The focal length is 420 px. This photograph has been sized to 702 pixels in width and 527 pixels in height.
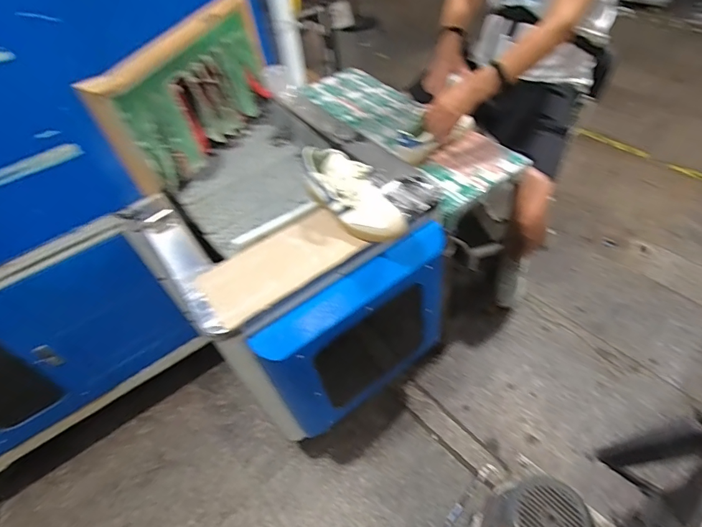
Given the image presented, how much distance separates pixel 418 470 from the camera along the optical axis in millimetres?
1332

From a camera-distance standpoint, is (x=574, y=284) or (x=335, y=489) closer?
(x=335, y=489)

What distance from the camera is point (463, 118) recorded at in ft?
3.710

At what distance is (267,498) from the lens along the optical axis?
1.336 metres

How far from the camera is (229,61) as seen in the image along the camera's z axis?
47.02 inches

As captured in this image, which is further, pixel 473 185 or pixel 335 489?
pixel 335 489

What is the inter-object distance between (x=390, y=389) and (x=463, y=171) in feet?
2.635

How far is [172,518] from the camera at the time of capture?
133.9 centimetres

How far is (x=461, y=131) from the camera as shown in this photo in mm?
1186

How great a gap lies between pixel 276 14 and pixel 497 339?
4.389 feet

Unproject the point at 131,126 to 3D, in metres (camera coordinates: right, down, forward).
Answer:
(-0.487, -0.307, 0.990)

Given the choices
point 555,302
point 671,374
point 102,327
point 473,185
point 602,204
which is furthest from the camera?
point 602,204

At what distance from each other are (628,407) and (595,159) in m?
1.308

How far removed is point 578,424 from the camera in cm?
135.4

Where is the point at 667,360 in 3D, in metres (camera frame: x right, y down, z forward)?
(1.132, 0.348, 1.418)

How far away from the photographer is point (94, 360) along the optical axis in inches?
50.63

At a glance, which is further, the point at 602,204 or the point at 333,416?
the point at 602,204

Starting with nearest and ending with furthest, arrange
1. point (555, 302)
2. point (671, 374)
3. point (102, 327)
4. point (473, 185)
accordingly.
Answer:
1. point (473, 185)
2. point (102, 327)
3. point (671, 374)
4. point (555, 302)

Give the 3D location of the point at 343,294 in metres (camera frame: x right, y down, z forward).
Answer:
(-0.013, 0.067, 0.900)

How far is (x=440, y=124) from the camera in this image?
1.079 meters

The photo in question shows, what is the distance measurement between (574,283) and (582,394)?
541 millimetres

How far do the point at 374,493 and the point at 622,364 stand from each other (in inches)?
39.10

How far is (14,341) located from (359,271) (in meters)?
0.877
